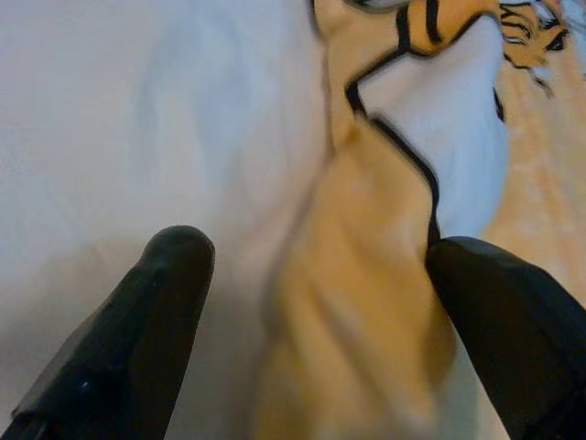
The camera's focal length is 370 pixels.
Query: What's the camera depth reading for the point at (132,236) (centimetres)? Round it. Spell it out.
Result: Eleven centimetres
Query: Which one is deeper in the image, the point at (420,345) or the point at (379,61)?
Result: The point at (379,61)
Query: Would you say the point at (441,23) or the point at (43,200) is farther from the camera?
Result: The point at (441,23)
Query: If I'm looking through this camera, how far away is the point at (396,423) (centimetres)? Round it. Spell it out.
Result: Eight centimetres
